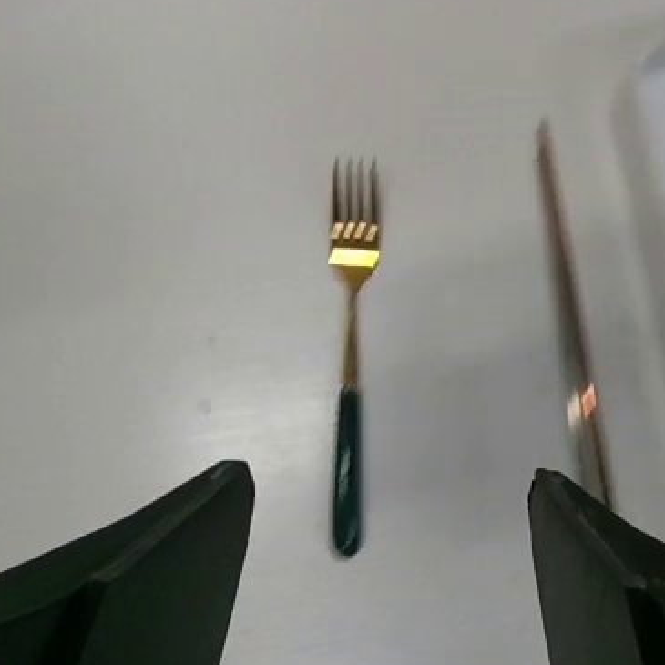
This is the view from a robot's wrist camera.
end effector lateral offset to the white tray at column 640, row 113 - Right: 0.113m.
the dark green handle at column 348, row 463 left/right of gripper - Left.
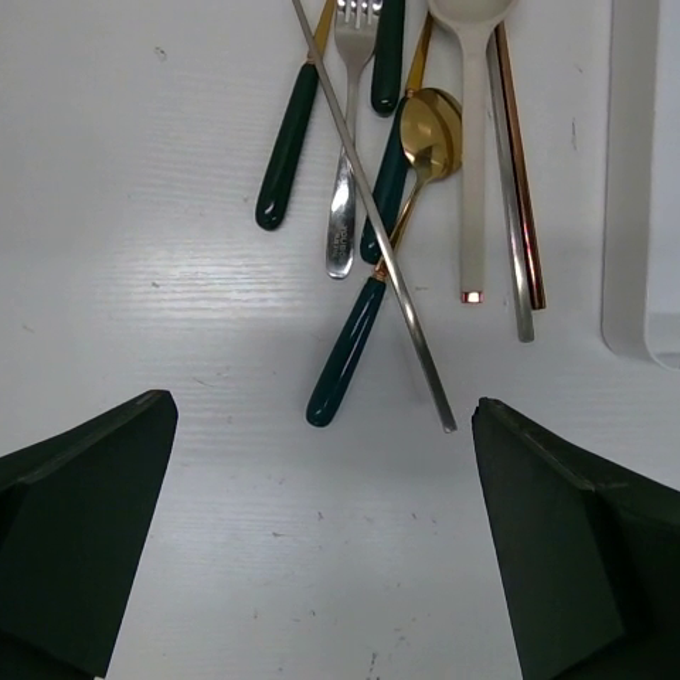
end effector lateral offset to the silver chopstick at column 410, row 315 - Right: 0.039m.
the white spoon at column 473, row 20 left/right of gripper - Right.
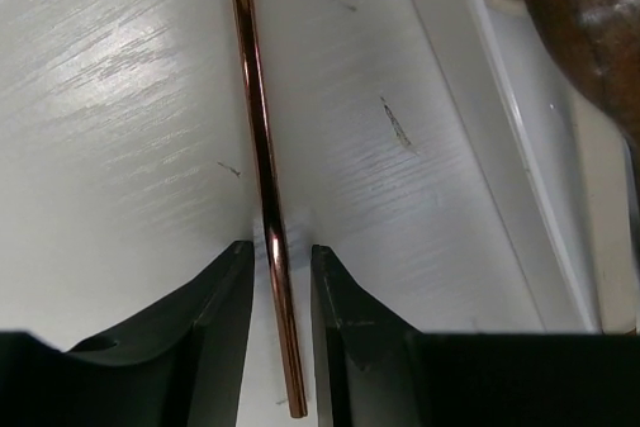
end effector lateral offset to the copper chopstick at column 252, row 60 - Left: 0.005m.
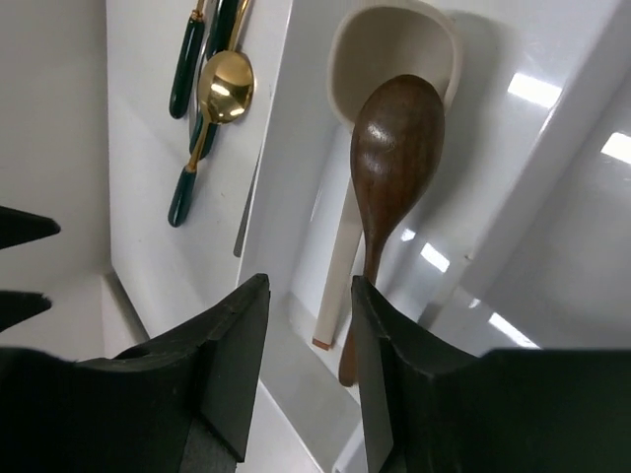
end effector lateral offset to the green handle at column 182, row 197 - Left: 0.114m.
